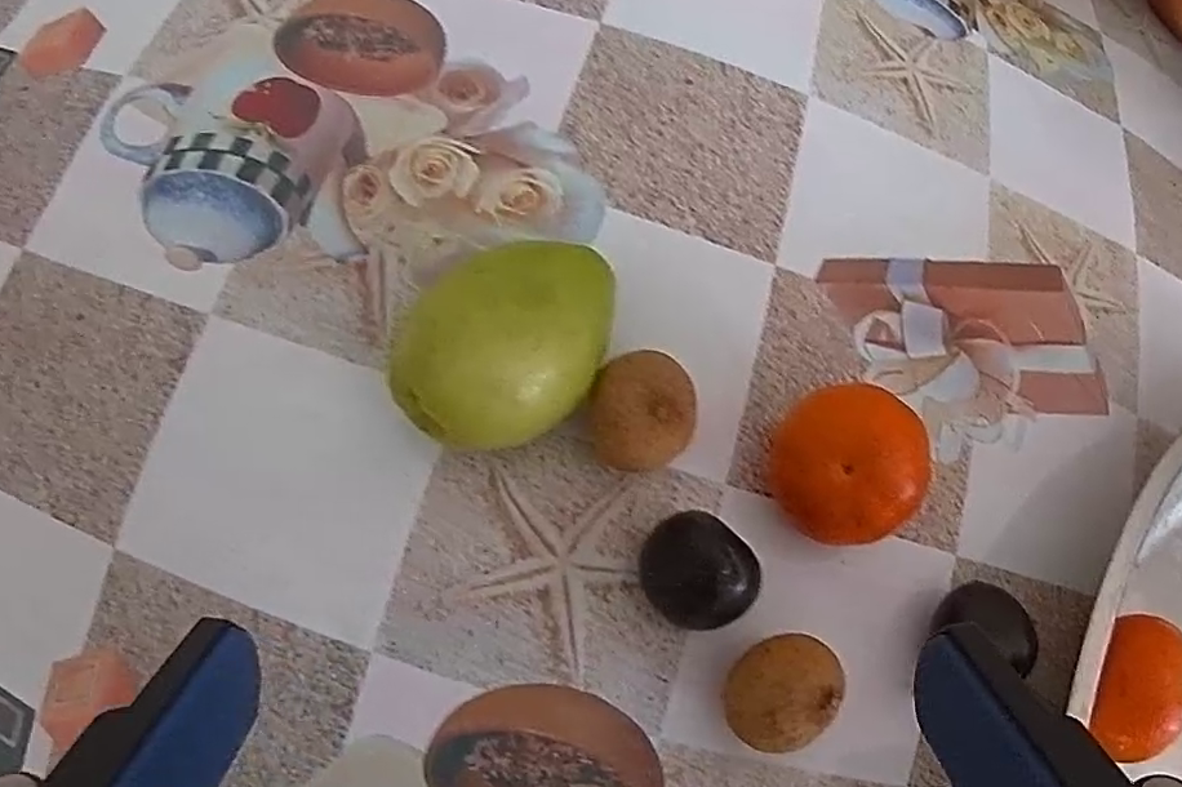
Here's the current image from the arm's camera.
Which side of the dark purple plum, right or left, should a spoon go if it must sit between the dark purple plum and the green pear-shaped fruit at (503, 343) in the picture?
left

For someone looking through this camera's viewfinder, is the loose orange mandarin at (845, 462) on their left or right?
right

In a coordinate system for this image where y increases upward, would the loose orange mandarin at (845, 462) get a higher y value than the small brown round fruit at (781, 690)?
yes

Of the right or left border of the picture, which does the small brown round fruit at (781, 690) sit away from?
left

Taking the top-left corner as the origin, which would have the maximum y pixel coordinate, the small brown round fruit at (781, 690) or the green pear-shaped fruit at (503, 343)?
the small brown round fruit

To keep a napkin apart from the small brown round fruit at (781, 690), which side of the photo, left or right, should it be placed on?
left

